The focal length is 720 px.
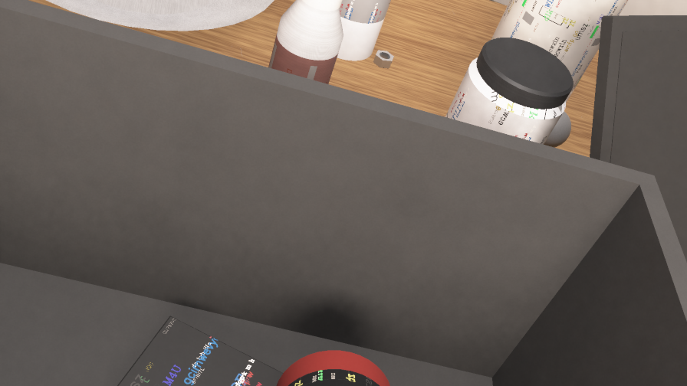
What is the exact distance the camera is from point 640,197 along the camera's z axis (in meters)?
0.329

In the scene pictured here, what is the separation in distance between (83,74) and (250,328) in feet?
0.582

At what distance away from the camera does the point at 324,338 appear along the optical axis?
1.407 feet

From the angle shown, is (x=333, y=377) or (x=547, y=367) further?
(x=547, y=367)

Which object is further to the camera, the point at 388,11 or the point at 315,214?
the point at 388,11

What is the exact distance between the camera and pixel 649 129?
451mm

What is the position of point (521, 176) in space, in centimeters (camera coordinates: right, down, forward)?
(8.2, -0.8, 33.5)

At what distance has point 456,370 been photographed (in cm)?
43.9

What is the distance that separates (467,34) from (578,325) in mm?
468

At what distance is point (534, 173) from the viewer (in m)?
0.333

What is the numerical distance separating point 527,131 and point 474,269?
18.1 centimetres

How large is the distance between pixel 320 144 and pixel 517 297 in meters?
0.145

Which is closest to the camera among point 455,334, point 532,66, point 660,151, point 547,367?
point 547,367

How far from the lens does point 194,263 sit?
393 mm

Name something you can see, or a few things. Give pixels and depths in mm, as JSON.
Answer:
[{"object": "nut", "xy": [383, 59], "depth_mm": 663}]

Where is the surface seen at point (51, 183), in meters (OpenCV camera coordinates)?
(-0.146, -0.005, 0.361)

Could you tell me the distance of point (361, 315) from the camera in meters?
0.412

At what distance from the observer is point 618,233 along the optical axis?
0.340 metres
